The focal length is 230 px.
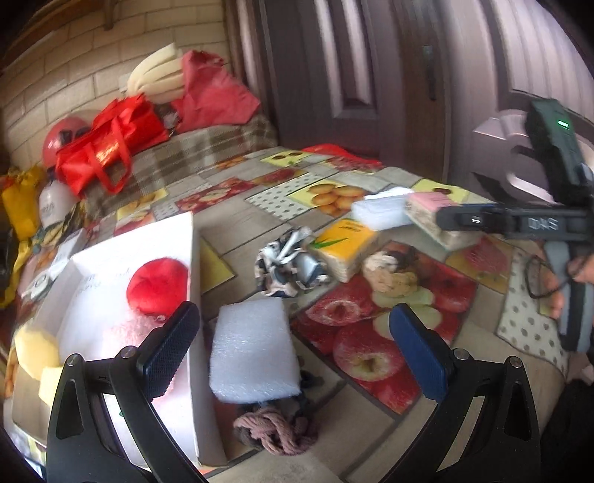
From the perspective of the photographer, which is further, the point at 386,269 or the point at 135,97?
the point at 135,97

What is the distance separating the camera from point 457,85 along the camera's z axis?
382 millimetres

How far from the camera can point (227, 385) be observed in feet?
0.348

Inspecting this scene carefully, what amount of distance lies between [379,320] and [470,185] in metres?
0.596

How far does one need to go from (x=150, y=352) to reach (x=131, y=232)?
28.8 cm

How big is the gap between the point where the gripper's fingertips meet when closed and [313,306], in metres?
0.070

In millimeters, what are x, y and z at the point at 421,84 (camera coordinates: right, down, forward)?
(301, -373, 378)

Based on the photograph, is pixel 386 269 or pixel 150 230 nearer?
pixel 386 269

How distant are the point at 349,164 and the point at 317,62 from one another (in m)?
0.584

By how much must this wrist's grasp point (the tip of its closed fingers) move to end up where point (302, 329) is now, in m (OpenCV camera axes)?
(0.007, 0.035, 0.045)

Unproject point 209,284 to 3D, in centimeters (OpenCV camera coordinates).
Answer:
(-9.2, 4.4, 23.4)

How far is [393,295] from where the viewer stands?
7.05 inches

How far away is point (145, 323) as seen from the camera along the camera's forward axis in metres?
0.142

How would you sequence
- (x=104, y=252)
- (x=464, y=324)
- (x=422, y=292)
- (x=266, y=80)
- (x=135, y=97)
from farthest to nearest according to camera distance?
(x=266, y=80)
(x=135, y=97)
(x=104, y=252)
(x=422, y=292)
(x=464, y=324)

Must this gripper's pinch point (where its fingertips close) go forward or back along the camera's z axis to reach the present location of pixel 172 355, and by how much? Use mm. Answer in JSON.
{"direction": "back", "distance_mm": 55}

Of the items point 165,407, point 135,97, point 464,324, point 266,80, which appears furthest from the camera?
point 266,80

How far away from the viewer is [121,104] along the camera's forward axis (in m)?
0.494

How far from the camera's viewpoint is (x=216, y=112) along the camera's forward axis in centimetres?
64.4

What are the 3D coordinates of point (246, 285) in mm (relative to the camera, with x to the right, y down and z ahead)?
(-48, 43, 228)

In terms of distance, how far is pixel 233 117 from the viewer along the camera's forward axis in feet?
2.194

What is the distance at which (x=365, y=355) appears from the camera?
0.148 metres

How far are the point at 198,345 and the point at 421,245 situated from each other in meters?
0.249

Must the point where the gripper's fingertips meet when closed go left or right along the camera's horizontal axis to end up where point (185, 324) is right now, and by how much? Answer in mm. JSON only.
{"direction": "left", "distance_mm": 49}

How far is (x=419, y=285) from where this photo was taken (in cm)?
19.3

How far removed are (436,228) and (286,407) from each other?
176mm

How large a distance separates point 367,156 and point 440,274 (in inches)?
26.97

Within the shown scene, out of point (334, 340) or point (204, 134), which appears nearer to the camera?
point (334, 340)
